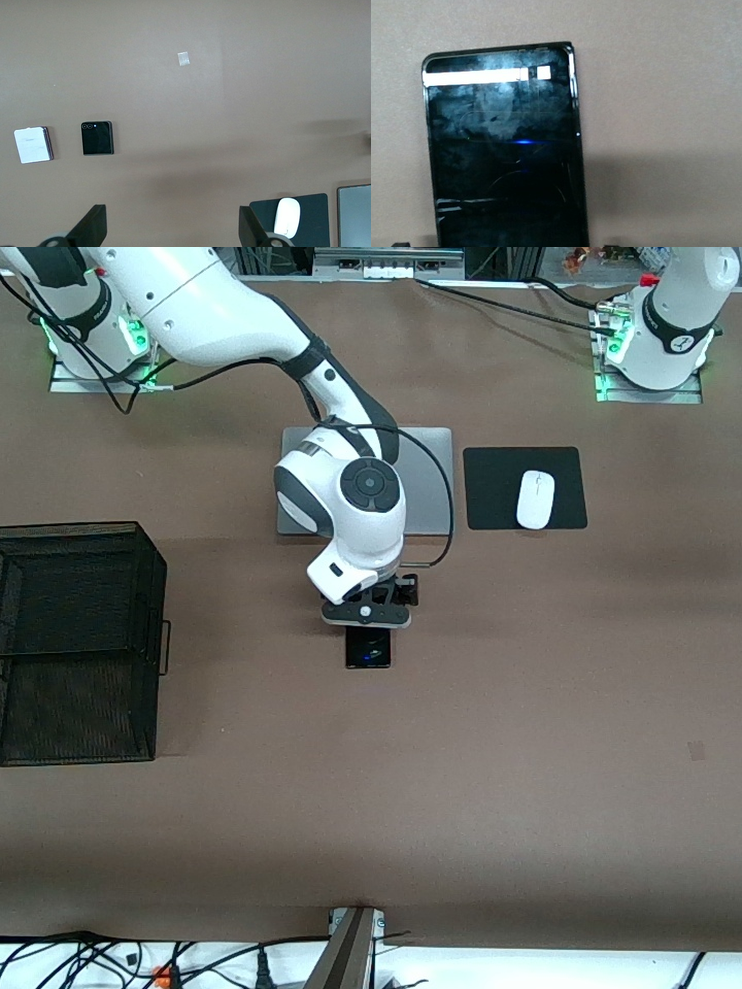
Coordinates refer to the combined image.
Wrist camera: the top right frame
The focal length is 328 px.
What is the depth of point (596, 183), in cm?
16.5
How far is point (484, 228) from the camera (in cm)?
15.3
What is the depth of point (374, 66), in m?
0.163
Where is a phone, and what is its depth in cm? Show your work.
Position in the image: (505, 184)
Opposite edges: (433, 200), (585, 187)
Span in the image = √((585 − 433)² + (200 − 187)²) = 153 px
Physical span ≈ 7.1 cm
Depth = focal length × physical span / span in the image = 328 × 7.1 / 153 = 15.2 cm
